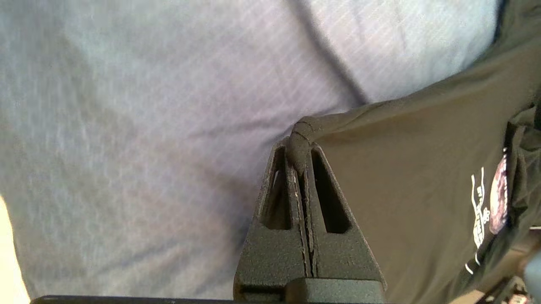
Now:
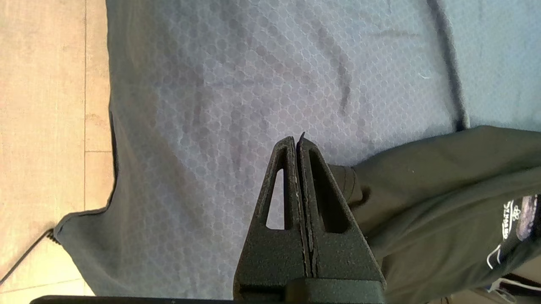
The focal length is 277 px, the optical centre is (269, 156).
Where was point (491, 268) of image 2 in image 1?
[471, 274]
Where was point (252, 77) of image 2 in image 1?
[144, 243]
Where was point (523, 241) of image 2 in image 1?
[499, 233]
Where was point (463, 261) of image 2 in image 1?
[440, 282]
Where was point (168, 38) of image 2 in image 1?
[36, 228]
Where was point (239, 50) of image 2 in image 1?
[120, 222]
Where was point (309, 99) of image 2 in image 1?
[219, 236]
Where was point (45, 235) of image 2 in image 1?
out of view
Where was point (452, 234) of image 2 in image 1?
[420, 271]
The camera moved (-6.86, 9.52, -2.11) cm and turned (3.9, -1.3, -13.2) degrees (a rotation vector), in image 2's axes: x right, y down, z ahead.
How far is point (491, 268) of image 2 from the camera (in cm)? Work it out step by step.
In image 1: (471, 274)
Lens distortion: small
Without the rotation = (471, 274) rotated by (-3.9, 1.3, 13.2) degrees = (452, 346)
Disparity in y = 346 - 268 = 78 px
Pixels from centre = 346 - 156 = 190 px
Depth = (focal length × move down - pixels from centre × move ahead) / disparity = (277 × 9.52 - 190 × (-2.11)) / 78 = (2637.04 - (-400.9)) / 78 = 3037.94 / 78 = 38.9 cm
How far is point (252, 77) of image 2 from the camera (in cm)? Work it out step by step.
In image 1: (144, 243)
Lens distortion: small
Without the rotation = (144, 243) rotated by (-3.9, 1.3, 13.2) degrees = (130, 232)
Disparity in y = 232 - 77 = 155 px
Pixels from centre = 232 - 156 = 76 px
Depth = (focal length × move down - pixels from centre × move ahead) / disparity = (277 × 9.52 - 76 × (-2.11)) / 155 = (2637.04 - (-160.36)) / 155 = 2797.4 / 155 = 18.0 cm
